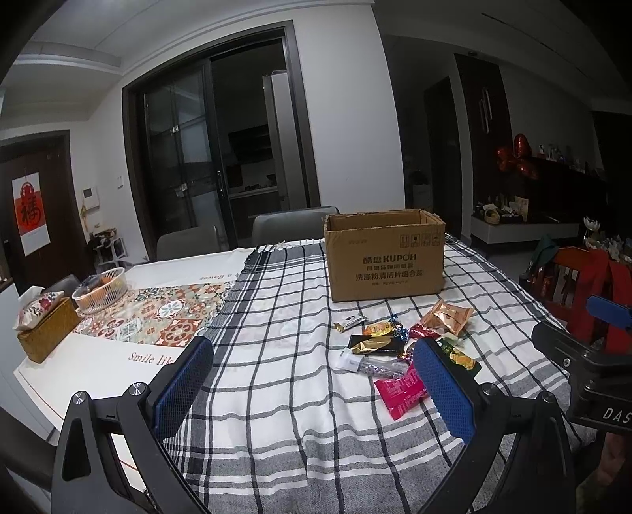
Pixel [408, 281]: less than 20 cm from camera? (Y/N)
N
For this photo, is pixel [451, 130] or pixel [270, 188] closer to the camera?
pixel [451, 130]
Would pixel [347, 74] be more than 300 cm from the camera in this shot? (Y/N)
N
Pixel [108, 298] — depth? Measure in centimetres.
62.6
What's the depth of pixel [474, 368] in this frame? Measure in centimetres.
26.8
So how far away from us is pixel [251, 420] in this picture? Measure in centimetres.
26.2
